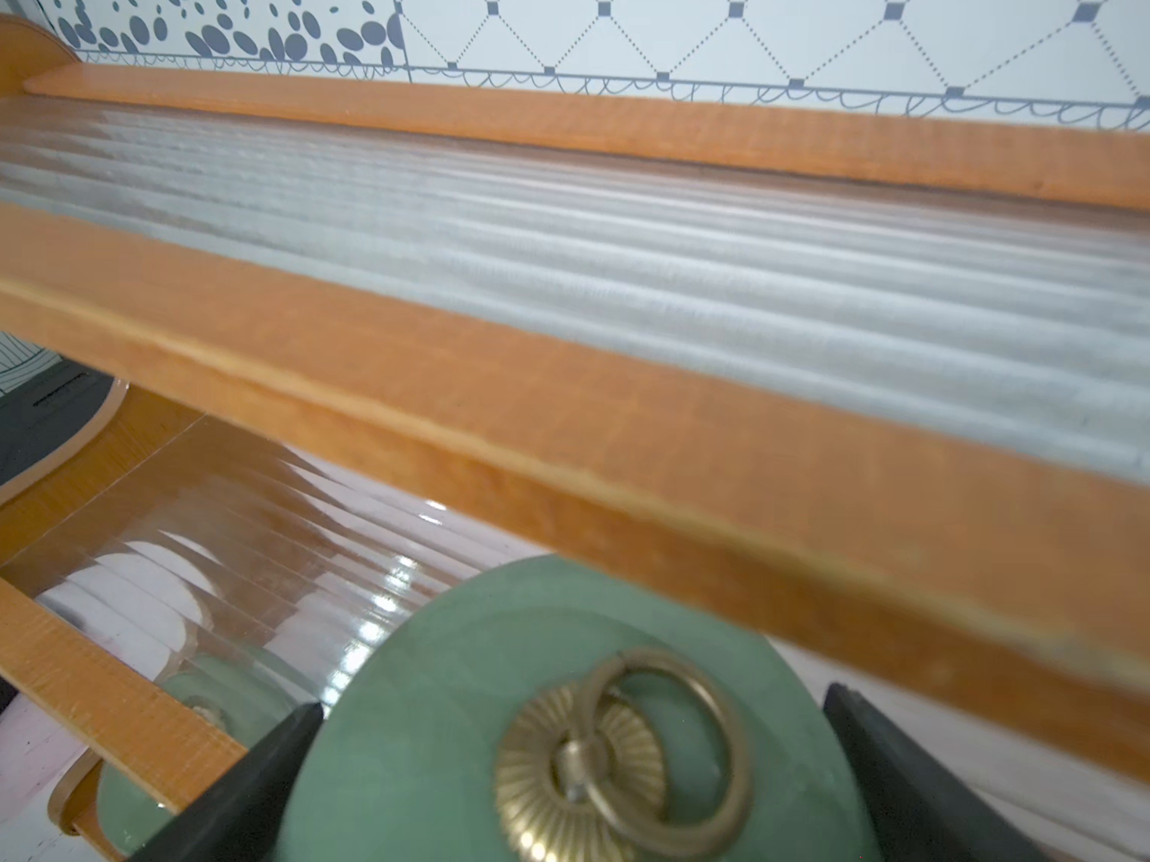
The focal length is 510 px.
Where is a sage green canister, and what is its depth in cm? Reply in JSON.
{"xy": [390, 826], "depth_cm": 6.1}
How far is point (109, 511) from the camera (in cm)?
22.3
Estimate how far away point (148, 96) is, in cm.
15.6
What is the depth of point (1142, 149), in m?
0.083
